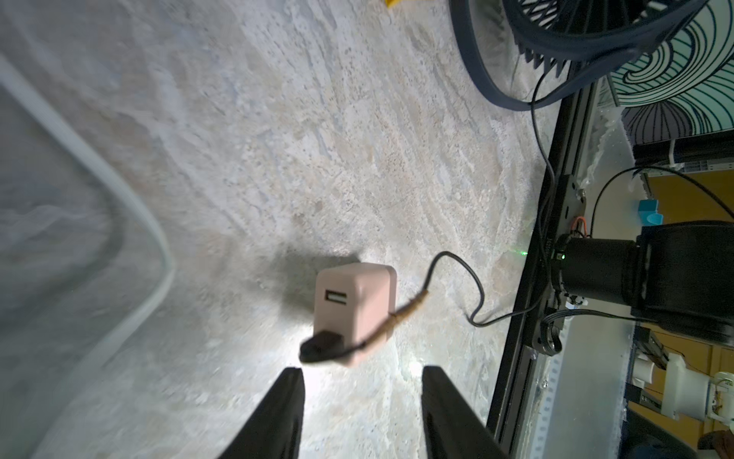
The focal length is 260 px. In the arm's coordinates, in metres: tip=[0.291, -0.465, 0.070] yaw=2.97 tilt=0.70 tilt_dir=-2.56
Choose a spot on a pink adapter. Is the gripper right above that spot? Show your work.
Pink adapter: pixel (353, 306)
Where the gripper would land: (331, 347)
Gap right in the picture ≈ 0.009 m
Gap up in the picture ≈ 0.017 m
Picture right, in the arm's axes = (cos(yaw), sin(yaw)) = (cos(2.97), sin(2.97)) = (-0.985, 0.171)
Picture up, in the arm's axes = (-sin(yaw), cos(yaw)) = (-0.171, -0.985)
Move = gap right * picture right + gap up * picture up = 0.009 * (-0.985, 0.171) + 0.017 * (-0.171, -0.985) = (-0.012, -0.015) m
Goal = tip + move = (0.291, -0.465) + (-0.012, -0.015) = (0.279, -0.480) m
Length of the move = sqrt((-0.012)^2 + (-0.015)^2) = 0.019 m
Lined up (within 0.02 m)? 0.019 < 0.02, so yes
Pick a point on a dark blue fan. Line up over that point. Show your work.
Dark blue fan: pixel (563, 39)
Where the gripper would land: (331, 347)
Gap right in the picture ≈ 0.156 m
Gap up in the picture ≈ 0.169 m
Picture right, in the arm's axes = (cos(yaw), sin(yaw)) = (cos(2.97), sin(2.97)) = (-0.985, 0.171)
Picture up, in the arm's axes = (-sin(yaw), cos(yaw)) = (-0.171, -0.985)
Move = gap right * picture right + gap up * picture up = 0.156 * (-0.985, 0.171) + 0.169 * (-0.171, -0.985) = (-0.183, -0.140) m
Goal = tip + move = (0.291, -0.465) + (-0.183, -0.140) = (0.108, -0.605) m
Length of the move = sqrt((-0.183)^2 + (-0.140)^2) = 0.230 m
Lined up to begin with (within 0.02 m)? 0.230 >= 0.02, so no
